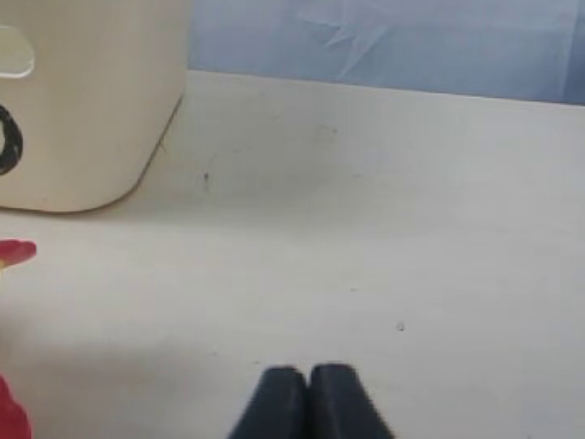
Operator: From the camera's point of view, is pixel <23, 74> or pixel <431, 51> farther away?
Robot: pixel <431, 51>
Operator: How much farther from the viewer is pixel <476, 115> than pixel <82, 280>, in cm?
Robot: about 20.7 cm
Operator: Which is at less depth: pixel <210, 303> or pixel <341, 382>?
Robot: pixel <341, 382>
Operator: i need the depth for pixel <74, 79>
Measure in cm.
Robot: about 43.4 cm
